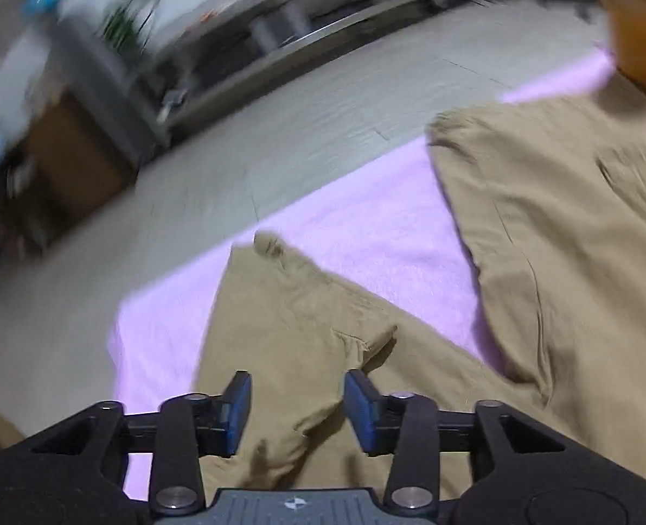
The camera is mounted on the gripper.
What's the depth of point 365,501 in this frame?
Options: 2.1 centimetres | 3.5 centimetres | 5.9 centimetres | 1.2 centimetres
5.9 centimetres
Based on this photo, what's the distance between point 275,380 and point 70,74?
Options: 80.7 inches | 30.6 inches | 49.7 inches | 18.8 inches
80.7 inches
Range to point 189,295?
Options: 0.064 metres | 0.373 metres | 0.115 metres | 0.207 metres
0.373 metres
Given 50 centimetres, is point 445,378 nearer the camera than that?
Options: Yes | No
Yes
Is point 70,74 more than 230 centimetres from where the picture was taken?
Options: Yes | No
No
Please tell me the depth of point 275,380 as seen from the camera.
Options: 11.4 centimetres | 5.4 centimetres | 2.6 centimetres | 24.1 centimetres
24.1 centimetres
